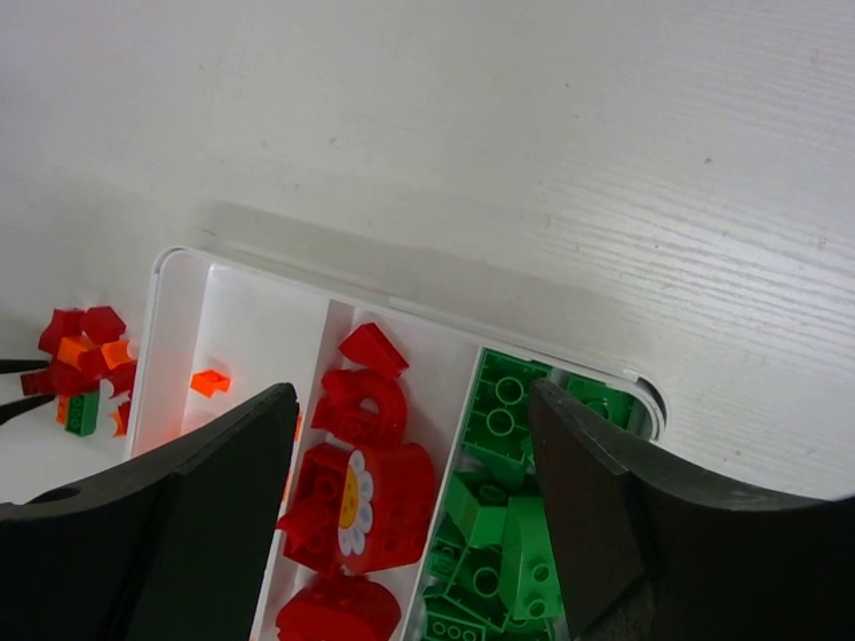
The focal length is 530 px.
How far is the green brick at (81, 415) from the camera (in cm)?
37.1
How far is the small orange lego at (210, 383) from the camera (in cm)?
30.1
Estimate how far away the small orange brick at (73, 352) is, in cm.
34.8
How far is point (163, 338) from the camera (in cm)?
30.2
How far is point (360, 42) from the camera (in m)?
0.286
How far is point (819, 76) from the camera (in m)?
0.227
